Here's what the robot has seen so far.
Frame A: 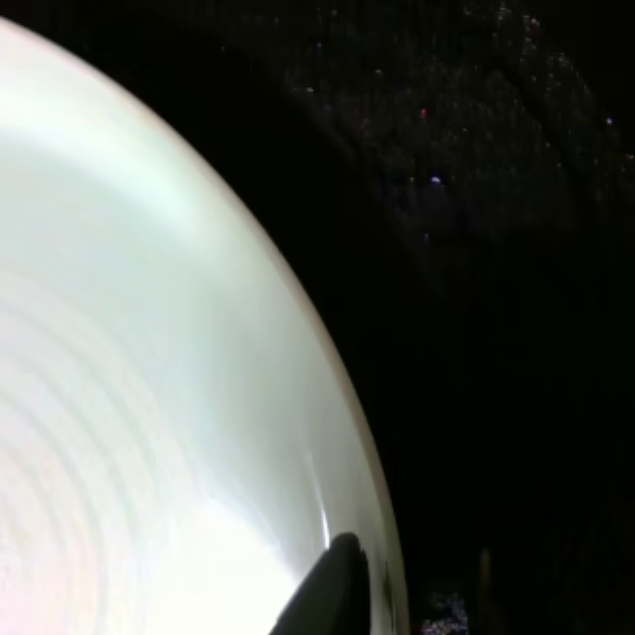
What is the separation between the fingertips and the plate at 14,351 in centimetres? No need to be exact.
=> 8 cm
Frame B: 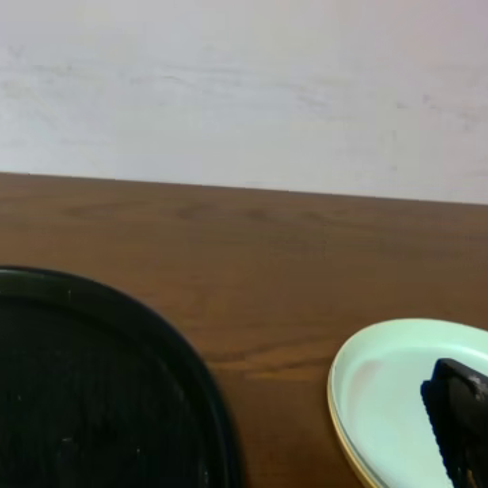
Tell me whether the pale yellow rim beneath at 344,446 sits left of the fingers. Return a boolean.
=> False
